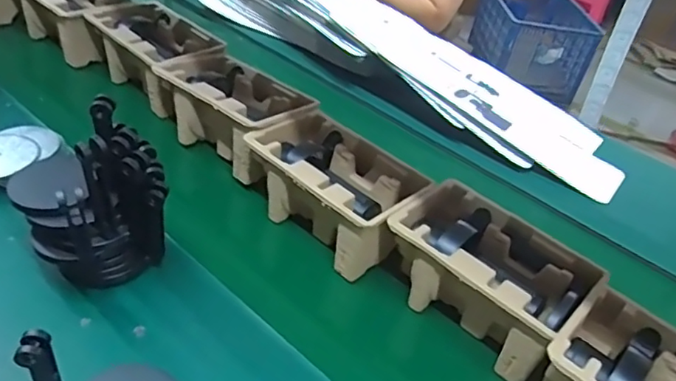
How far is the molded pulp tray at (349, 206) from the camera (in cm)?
75.4
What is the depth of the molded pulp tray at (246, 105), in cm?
87.1
